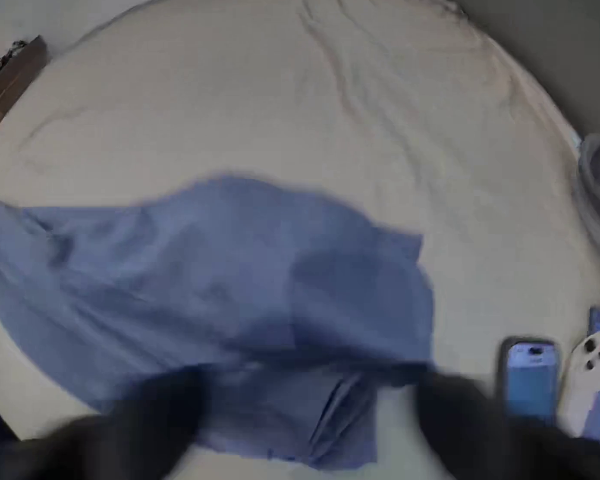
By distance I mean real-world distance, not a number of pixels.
**Measure the spot at (193, 284) to the spot at (161, 104), straight line. Roughly is fine. Tell me briefly.**
Around 209 mm, point to point.

**Roughly how far is the spot at (475, 88) from the spot at (115, 222) in the actual scene? Roughly is fine. Tell me briefly.**
It's about 455 mm.

**Is the spot at (424, 268) in front of the spot at (269, 110), as seen from the camera?**
Yes

**In this image, is the spot at (115, 222) over 400 mm away from the camera?**
No

**Tell me the distance from the viewpoint to the spot at (161, 104). Roughly is fine. Tell me briefly.**
That's 227 mm.

**Tell me the distance from the viewpoint to the spot at (475, 88). Roughly is fine. Tell me briefly.**
Roughly 250 mm.

**need distance the spot at (263, 152) to the spot at (269, 110)
Roughly is fine. Tell me briefly.**
Around 55 mm.

**Work out how far the spot at (193, 284) is from the camera's viewpoint. Roughly is fine. Tell me briefly.**
I'd estimate 184 mm.

